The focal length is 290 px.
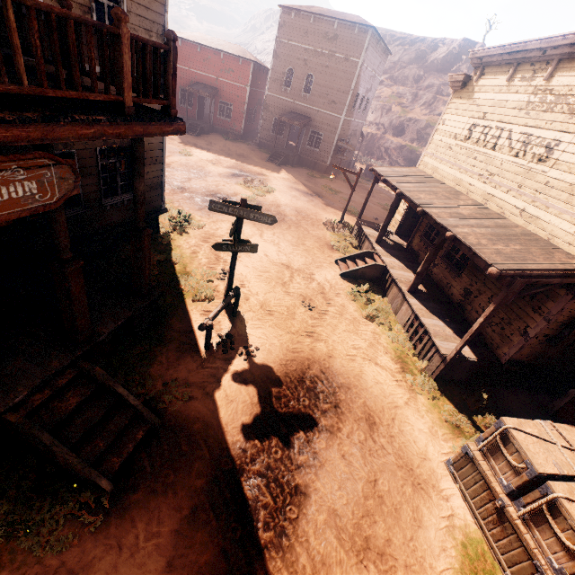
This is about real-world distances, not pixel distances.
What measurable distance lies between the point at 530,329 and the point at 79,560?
10.4 metres

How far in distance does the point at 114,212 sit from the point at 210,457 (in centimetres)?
736

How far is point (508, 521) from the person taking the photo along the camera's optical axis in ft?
16.4

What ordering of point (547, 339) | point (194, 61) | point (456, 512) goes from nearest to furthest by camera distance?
point (456, 512) → point (547, 339) → point (194, 61)

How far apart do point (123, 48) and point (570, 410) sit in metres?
10.8

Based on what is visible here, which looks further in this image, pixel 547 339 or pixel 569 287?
pixel 547 339

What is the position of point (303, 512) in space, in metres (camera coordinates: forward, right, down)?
(4.95, 0.27, 3.87)

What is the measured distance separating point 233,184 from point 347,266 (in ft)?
32.9

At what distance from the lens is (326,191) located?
22.9m

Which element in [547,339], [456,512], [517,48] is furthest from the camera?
[517,48]

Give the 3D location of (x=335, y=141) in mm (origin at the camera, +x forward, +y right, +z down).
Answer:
(26234, 4386, -13322)

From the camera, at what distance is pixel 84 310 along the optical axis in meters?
5.14

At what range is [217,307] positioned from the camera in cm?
727

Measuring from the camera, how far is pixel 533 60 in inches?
357

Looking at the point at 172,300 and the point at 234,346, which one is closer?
the point at 234,346

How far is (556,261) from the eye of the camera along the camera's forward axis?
673 cm

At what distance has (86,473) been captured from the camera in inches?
170

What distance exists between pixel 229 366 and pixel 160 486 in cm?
273

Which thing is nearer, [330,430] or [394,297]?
[330,430]

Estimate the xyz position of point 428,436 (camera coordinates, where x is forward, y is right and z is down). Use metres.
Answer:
(6.84, 3.34, 3.54)

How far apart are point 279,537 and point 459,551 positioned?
325 cm

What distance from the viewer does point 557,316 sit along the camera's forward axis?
286 inches

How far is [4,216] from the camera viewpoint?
2961 millimetres
